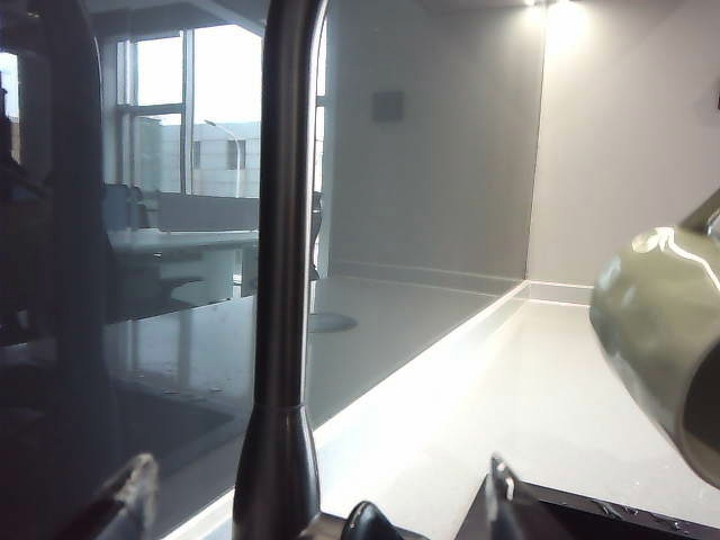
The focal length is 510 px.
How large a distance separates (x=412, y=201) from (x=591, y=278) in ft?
2.96

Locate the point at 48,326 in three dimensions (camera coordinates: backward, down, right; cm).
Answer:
(-21.4, 2.3, -13.4)

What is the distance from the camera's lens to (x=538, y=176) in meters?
1.35

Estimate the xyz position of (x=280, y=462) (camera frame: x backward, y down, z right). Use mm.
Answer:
(-227, 85, -39)

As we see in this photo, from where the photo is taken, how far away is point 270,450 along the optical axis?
0.23 m

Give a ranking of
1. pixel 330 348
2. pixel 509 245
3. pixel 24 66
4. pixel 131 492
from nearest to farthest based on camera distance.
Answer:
pixel 131 492 < pixel 24 66 < pixel 330 348 < pixel 509 245

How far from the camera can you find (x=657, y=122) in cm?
122.1

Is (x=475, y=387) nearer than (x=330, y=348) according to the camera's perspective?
No

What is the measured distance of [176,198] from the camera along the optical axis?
10.63 inches

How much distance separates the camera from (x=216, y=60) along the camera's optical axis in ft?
0.94

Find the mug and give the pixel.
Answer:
(664,338)

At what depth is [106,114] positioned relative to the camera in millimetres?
228

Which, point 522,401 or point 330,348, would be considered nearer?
point 330,348

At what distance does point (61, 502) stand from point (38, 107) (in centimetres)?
17.0

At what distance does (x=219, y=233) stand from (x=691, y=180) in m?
1.25

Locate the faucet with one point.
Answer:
(287,280)

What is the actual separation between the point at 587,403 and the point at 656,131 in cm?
86.9

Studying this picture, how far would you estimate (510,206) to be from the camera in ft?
3.62

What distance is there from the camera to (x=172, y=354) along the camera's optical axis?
0.28 m
